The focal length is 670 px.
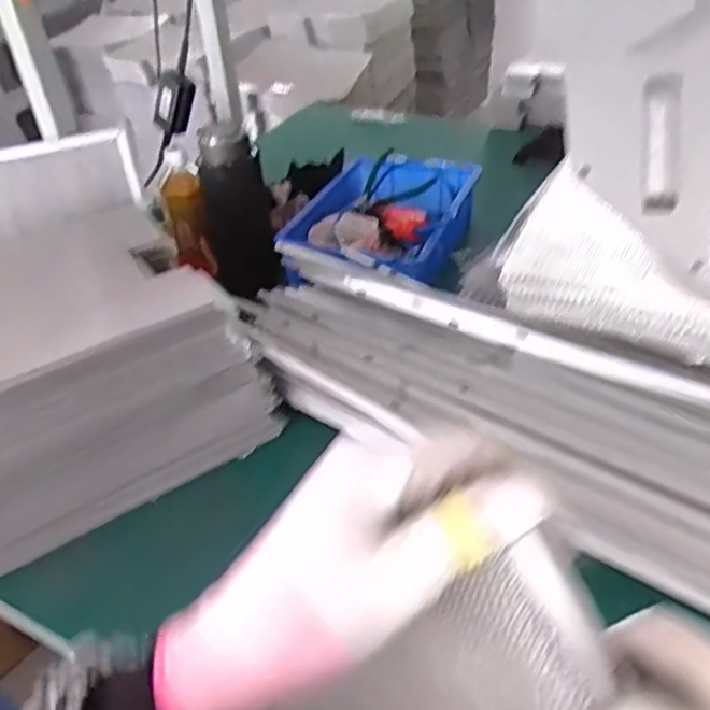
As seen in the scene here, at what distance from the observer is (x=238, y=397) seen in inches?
26.82

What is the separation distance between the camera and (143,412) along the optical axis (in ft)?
2.070

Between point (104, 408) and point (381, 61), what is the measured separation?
1732 mm

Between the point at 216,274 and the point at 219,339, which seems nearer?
the point at 219,339

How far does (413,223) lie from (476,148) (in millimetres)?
594

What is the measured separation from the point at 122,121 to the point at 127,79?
171 millimetres

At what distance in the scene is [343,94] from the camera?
1998mm

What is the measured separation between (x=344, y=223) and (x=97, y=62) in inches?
77.52

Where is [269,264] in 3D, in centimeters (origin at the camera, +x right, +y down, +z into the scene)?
(-13.8, -14.6, 108.0)

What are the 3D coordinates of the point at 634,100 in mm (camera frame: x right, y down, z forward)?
(123, -112, 297)

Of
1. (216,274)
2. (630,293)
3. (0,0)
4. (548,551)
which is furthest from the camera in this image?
(216,274)

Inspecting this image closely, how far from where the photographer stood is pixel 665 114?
0.975 ft

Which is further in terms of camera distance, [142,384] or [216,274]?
[216,274]

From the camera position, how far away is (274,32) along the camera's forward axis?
6.382ft

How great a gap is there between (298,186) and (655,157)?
2.611 feet

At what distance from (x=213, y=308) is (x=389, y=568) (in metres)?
0.424

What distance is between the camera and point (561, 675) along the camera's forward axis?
23.7cm

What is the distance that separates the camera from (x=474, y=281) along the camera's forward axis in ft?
2.611

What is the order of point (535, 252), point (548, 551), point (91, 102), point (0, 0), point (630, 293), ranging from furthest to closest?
1. point (91, 102)
2. point (0, 0)
3. point (535, 252)
4. point (630, 293)
5. point (548, 551)

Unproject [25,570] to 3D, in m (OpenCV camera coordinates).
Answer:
(-0.314, 0.205, 0.640)

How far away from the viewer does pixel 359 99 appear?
6.564 feet

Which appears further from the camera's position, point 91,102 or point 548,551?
point 91,102

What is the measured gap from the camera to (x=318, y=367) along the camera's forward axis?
685 mm
